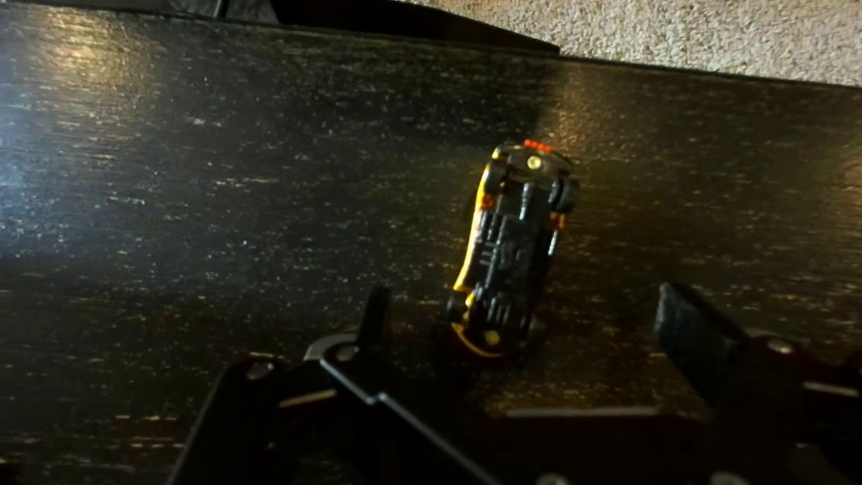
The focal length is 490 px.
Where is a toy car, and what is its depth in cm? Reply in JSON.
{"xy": [512, 248], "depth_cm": 16.1}
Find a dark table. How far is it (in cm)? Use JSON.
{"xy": [236, 201], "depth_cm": 17.7}
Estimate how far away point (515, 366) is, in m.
0.174
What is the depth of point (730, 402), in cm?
8.9
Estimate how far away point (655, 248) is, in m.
0.181
